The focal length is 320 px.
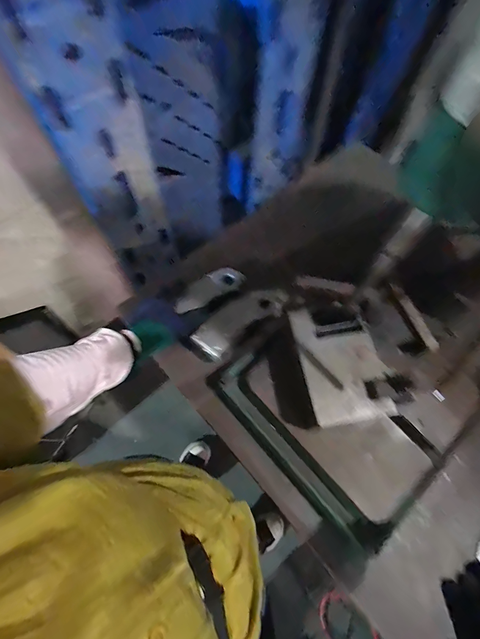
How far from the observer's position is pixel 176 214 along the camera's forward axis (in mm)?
1029

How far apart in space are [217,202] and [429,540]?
3.331ft

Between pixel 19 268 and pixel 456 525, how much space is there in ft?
3.493

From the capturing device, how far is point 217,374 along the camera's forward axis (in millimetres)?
591

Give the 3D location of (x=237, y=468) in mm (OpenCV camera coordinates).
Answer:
(-10, 551, 1194)

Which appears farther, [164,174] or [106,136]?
[164,174]

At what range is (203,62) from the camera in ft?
2.264

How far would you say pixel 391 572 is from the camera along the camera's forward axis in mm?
515

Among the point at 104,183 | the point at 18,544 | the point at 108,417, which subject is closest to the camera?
the point at 18,544

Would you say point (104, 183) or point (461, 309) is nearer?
point (461, 309)

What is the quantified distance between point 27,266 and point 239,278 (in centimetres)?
58.1

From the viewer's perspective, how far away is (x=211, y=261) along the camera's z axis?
0.739 m

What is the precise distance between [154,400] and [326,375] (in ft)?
3.293

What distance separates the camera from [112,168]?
2.018 ft

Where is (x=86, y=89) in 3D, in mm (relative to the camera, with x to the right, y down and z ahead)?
(-237, -356, 498)

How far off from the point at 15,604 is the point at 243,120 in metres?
1.027

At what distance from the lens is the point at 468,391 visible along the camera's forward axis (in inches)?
22.19

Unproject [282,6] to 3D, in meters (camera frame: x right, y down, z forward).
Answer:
(0.078, -0.567, 0.582)

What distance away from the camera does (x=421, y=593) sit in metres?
0.487

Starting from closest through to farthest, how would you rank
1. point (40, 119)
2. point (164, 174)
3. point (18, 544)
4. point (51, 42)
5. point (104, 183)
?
point (18, 544), point (51, 42), point (40, 119), point (104, 183), point (164, 174)

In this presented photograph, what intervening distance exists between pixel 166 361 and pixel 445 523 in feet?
1.751

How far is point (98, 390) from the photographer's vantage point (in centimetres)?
48.8

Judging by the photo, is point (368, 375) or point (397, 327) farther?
point (397, 327)
